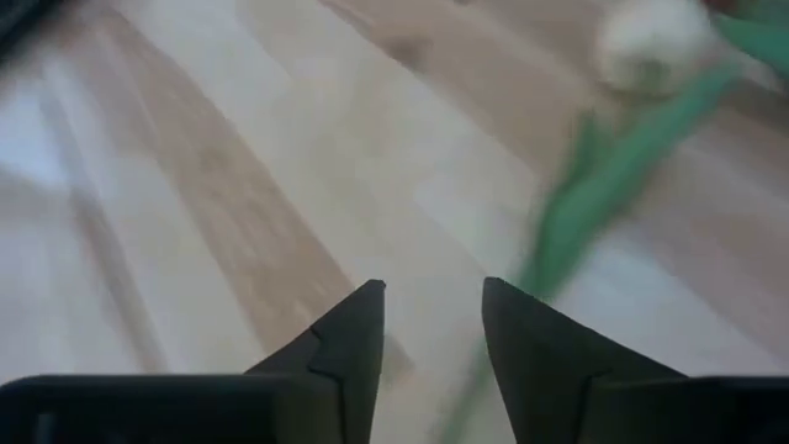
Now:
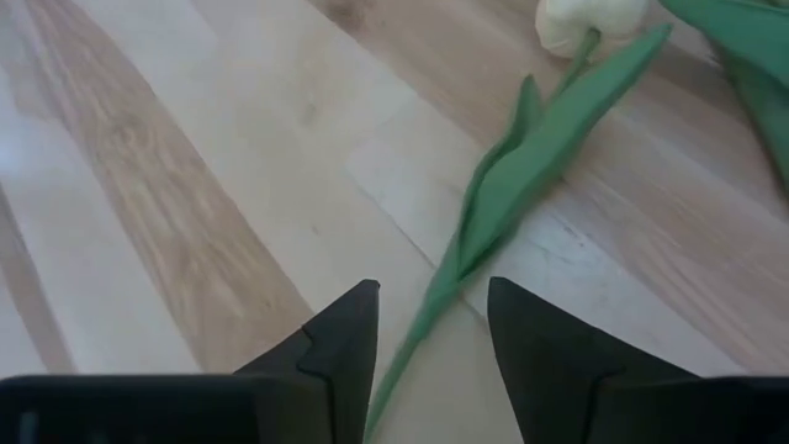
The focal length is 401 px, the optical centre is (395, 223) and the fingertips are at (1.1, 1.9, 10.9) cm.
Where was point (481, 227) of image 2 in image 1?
[547, 253]
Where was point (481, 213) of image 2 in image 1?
[547, 240]
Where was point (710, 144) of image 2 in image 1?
[784, 175]
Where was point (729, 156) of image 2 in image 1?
out of view
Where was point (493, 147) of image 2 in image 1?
[559, 178]
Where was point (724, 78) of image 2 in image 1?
out of view
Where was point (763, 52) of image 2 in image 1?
out of view
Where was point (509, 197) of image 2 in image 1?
[575, 226]
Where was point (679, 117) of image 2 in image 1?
[751, 149]
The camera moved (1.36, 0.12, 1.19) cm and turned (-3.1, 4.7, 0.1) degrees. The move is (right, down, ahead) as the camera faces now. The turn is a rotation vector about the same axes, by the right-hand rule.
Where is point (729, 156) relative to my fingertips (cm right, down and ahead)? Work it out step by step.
Match in image 1: out of view, so can't triangulate
Depth ≈ 13.0 cm
Right of the camera ≈ 11.0 cm
Down from the camera ≈ -2.2 cm
Offset = (right, down, depth) − fingertips = (11.0, -2.2, 13.0) − (1.1, 1.9, 10.9) = (9.9, -4.1, 2.1) cm
Would closing now pinch that exact spot? no
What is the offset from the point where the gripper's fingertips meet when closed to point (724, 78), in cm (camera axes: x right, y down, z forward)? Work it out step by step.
Match in image 1: out of view, so can't triangulate
Depth ≈ 13.9 cm
Right of the camera ≈ 11.6 cm
Down from the camera ≈ -5.1 cm
Offset = (right, down, depth) − fingertips = (11.6, -5.1, 13.9) − (1.1, 1.9, 10.9) = (10.5, -7.0, 3.0) cm
Would closing now pinch that exact spot? no
